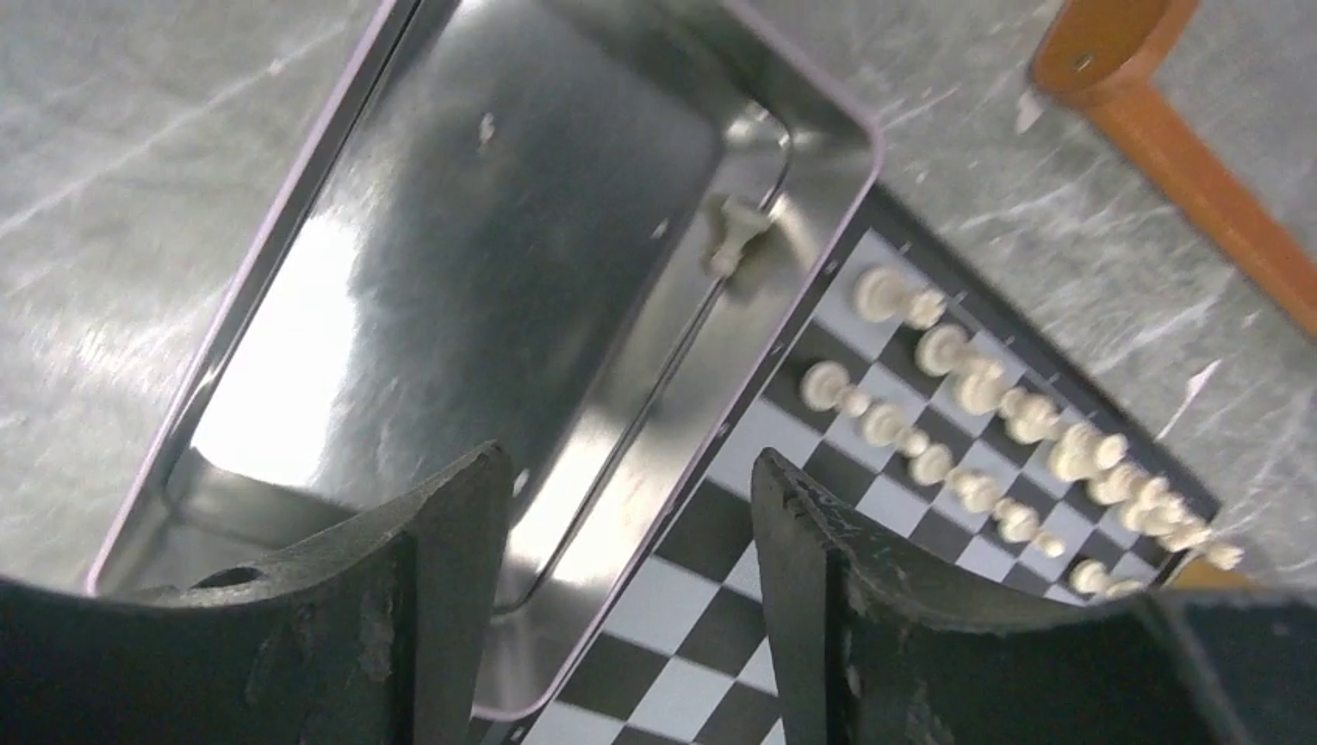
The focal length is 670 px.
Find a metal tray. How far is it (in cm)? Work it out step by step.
Pixel: (477, 298)
Endpoints: (269, 218), (700, 451)
Size in pixels = sqrt((700 - 269)^2 + (451 - 218)^2) = 490 px
True size: about 13.1 cm
Distance = focal length * true size / size in pixels = 670 * 13.1 / 490 = 17.9 cm
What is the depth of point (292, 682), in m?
0.060
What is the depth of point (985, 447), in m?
0.261
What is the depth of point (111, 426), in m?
0.178
